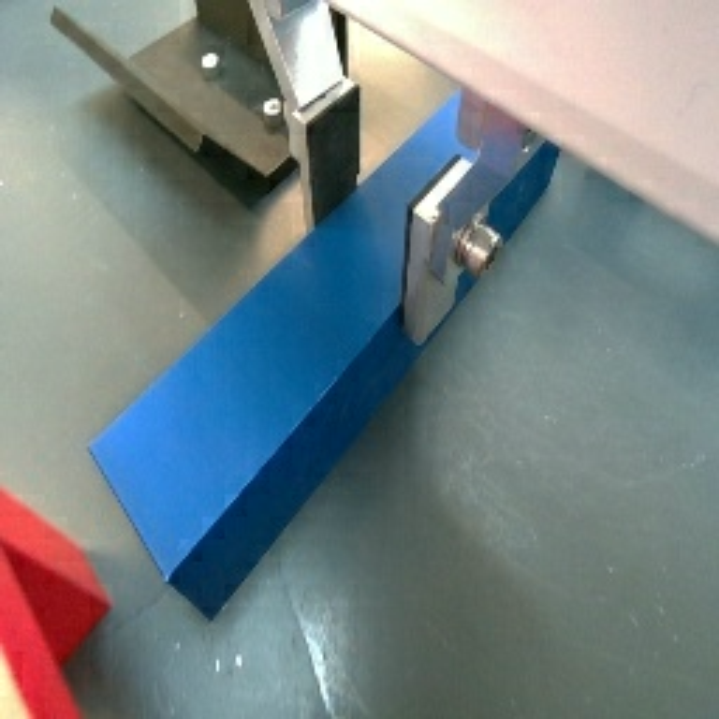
**Question:** Which is closest to the camera between the spot at (658, 313) and the spot at (223, 695)?
**Answer:** The spot at (223, 695)

**Question:** hey which is further back, the spot at (130, 57) or the spot at (21, 470)
**Answer:** The spot at (130, 57)

**Question:** Depth check: is the spot at (91, 113) in front of the spot at (445, 133) from the camera's point of view? (yes/no)
**Answer:** No

**Question:** How much distance separates the camera from the spot at (447, 369)? I need it in mm. A rough figure will do.
**Answer:** 165 millimeters

